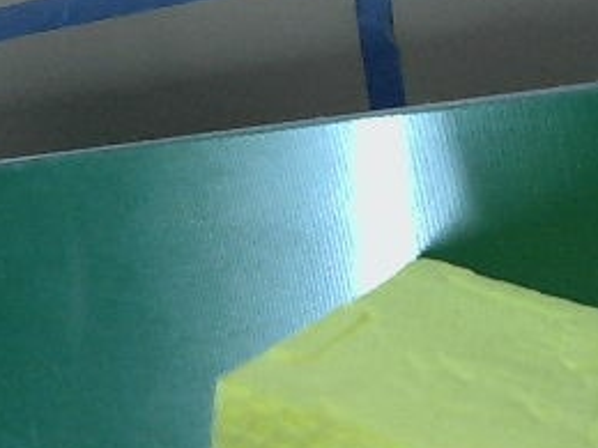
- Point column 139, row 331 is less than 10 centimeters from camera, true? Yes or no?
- No.
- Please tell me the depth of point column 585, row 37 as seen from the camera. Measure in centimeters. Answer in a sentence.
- It's 23.7 centimeters away.
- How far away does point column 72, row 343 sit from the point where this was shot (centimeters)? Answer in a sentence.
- That's 23.3 centimeters.
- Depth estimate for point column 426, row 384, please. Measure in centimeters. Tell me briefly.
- Roughly 14.6 centimeters.
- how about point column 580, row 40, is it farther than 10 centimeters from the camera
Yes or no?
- Yes.
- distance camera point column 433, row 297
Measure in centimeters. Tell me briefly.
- 17.5 centimeters, roughly.
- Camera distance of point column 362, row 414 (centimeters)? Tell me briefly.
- 13.8 centimeters, roughly.
